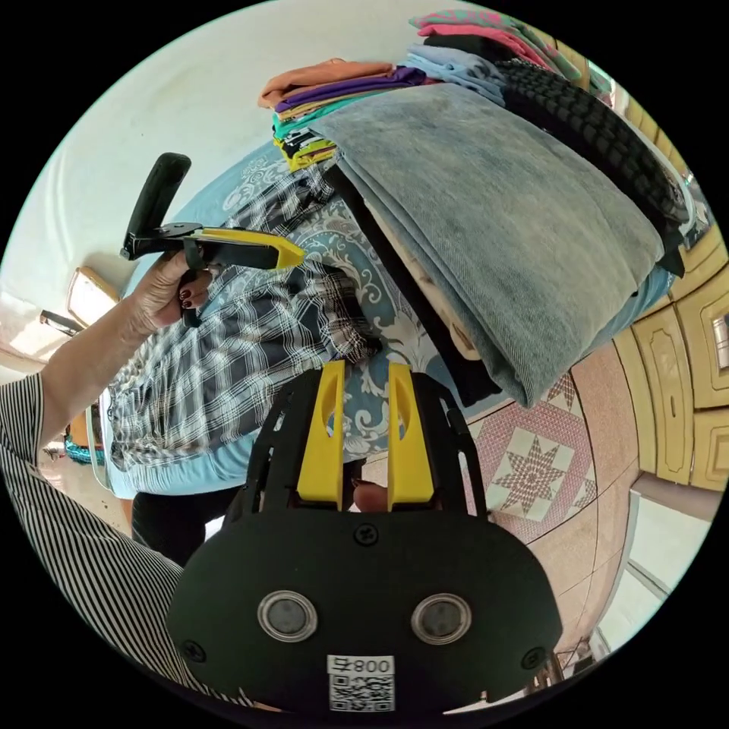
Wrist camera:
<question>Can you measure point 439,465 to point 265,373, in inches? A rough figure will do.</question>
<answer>10 inches.</answer>
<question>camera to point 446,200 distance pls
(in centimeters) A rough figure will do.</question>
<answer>11 centimeters.</answer>
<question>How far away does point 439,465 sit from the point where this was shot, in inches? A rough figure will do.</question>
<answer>3 inches.</answer>
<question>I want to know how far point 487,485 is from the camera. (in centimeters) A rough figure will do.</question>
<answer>68 centimeters.</answer>
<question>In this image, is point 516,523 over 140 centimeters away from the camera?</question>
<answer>No.</answer>
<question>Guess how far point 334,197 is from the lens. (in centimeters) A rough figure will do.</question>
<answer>30 centimeters.</answer>
